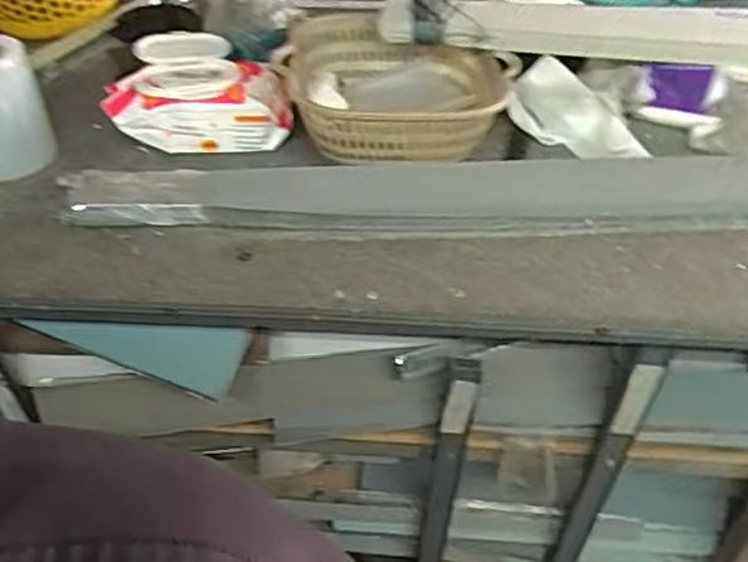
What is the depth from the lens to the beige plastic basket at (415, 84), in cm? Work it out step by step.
Opposite edges: (281, 70), (490, 128)
Physical size across the line of sight ≈ 19.8 cm
Size in pixels = √((490 - 281)² + (128 - 70)²) = 217 px
Focal length ≈ 730 px
Depth = focal length × physical size / size in pixels = 730 × 19.8 / 217 = 66.6 cm
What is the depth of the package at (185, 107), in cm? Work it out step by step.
Opposite edges: (99, 105), (290, 105)
Physical size across the line of sight ≈ 17.8 cm
Size in pixels = 290 - 99 = 191 px
Depth = focal length × physical size / size in pixels = 730 × 17.8 / 191 = 68.0 cm
